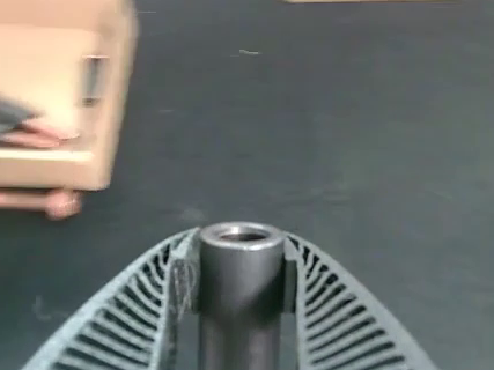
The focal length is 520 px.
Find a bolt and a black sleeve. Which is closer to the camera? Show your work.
Bolt: at (15, 200), depth: about 34.2 cm
Black sleeve: at (238, 311), depth: about 12.1 cm
Comparison: 12.1 < 34.2
Closer: black sleeve
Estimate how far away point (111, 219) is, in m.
0.34
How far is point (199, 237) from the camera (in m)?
0.13
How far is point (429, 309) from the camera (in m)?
0.32
